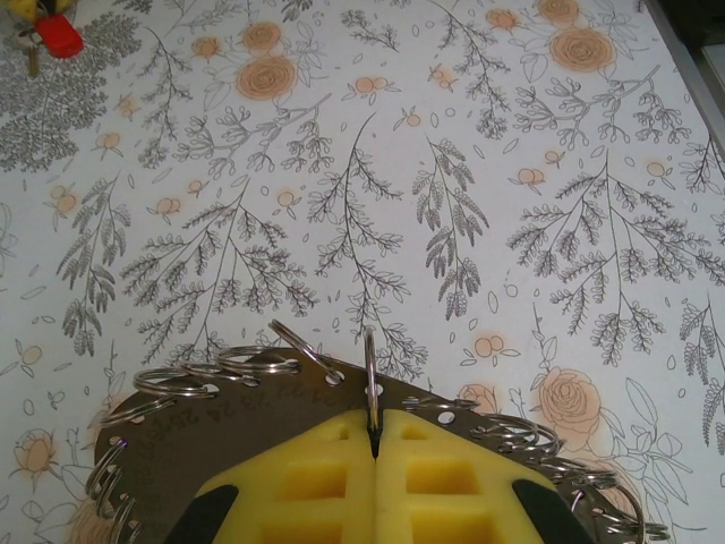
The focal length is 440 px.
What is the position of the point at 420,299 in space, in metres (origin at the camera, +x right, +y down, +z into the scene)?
(0.026, 0.013, 0.215)

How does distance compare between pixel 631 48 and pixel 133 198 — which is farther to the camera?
pixel 631 48

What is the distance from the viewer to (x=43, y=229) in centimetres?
24.7

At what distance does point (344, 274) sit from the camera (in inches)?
8.79

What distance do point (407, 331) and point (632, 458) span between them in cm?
10.7

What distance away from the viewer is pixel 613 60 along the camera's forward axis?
272mm

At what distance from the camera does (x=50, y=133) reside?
0.277 metres

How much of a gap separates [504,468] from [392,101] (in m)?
0.243

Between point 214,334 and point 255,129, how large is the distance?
129 mm

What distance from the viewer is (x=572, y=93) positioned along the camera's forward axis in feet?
0.862

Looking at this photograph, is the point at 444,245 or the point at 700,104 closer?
the point at 444,245

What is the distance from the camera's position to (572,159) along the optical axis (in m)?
0.243

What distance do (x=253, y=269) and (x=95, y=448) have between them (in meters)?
0.107

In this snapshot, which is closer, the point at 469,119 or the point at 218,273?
the point at 218,273

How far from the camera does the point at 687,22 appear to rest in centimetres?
27.9

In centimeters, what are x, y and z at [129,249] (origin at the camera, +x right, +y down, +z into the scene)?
(-12.8, -1.2, 23.8)

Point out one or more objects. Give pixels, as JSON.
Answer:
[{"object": "keyring", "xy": [179, 391]}]

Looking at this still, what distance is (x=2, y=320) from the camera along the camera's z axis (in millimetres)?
225
